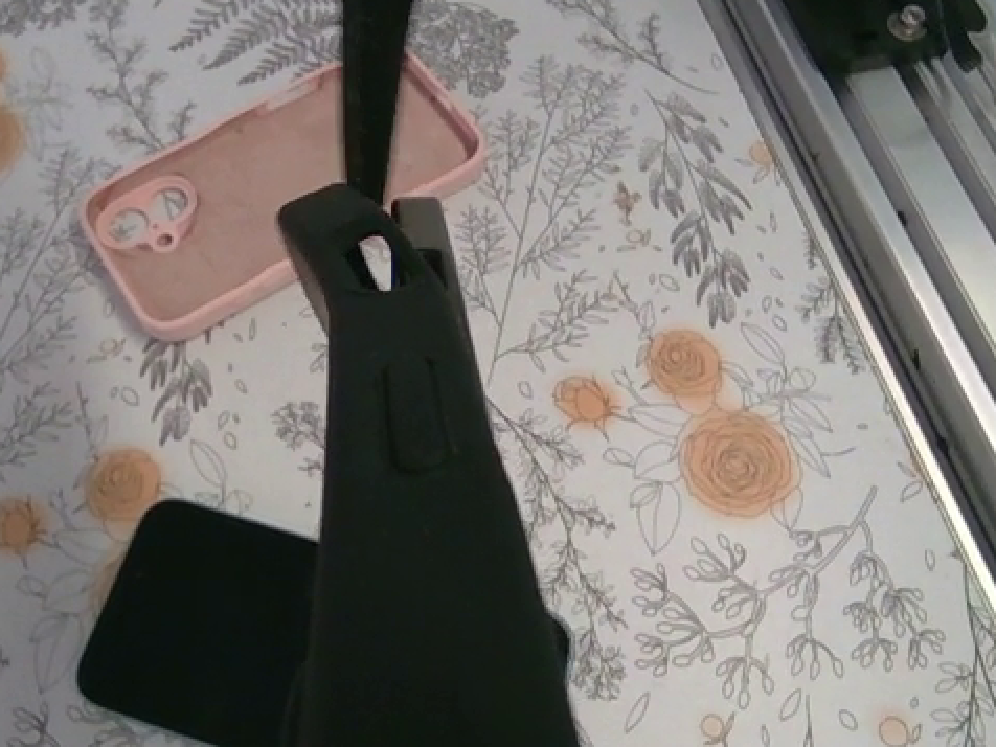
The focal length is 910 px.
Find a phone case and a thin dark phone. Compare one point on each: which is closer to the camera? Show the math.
Phone case: at (183, 216), depth: about 35.5 cm
Thin dark phone: at (201, 632), depth: about 28.4 cm
Comparison: 28.4 < 35.5
Closer: thin dark phone
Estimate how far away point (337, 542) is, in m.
0.065
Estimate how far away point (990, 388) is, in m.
0.322
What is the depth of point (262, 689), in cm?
27.8
